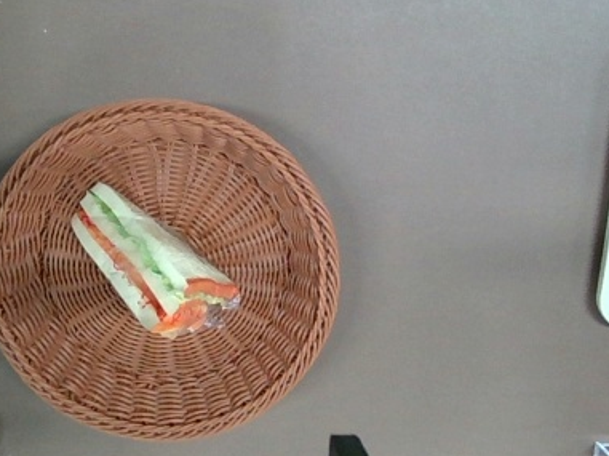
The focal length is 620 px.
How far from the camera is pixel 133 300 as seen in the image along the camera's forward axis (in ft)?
1.456

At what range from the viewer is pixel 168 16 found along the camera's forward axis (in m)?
0.501

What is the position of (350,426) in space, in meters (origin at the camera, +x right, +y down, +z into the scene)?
(0.043, 0.191, 0.616)

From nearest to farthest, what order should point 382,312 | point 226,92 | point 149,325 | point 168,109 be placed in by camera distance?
point 149,325
point 168,109
point 226,92
point 382,312

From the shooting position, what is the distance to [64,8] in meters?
0.488

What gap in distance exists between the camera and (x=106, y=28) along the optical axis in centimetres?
49.6

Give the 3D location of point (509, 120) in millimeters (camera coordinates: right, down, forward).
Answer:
(177, -94, 559)

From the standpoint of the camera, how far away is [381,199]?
56.2 centimetres

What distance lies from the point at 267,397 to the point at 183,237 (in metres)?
0.156

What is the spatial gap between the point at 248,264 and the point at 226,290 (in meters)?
0.082

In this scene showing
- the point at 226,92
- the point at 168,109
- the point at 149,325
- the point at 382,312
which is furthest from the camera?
the point at 382,312

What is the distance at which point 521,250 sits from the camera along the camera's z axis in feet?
1.941

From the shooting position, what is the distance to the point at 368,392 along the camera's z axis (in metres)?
0.609

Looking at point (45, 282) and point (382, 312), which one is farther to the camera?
point (382, 312)

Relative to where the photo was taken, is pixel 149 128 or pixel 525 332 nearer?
pixel 149 128

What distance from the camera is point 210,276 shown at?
17.99 inches

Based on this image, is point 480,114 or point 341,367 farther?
point 341,367

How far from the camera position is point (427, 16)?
1.733 ft

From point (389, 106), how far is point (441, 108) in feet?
0.152

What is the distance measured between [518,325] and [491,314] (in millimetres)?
29

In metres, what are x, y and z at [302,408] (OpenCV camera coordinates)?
(-0.003, 0.173, 0.605)

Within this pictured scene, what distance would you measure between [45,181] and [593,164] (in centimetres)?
47.7

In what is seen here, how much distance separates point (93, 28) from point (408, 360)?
0.414 m
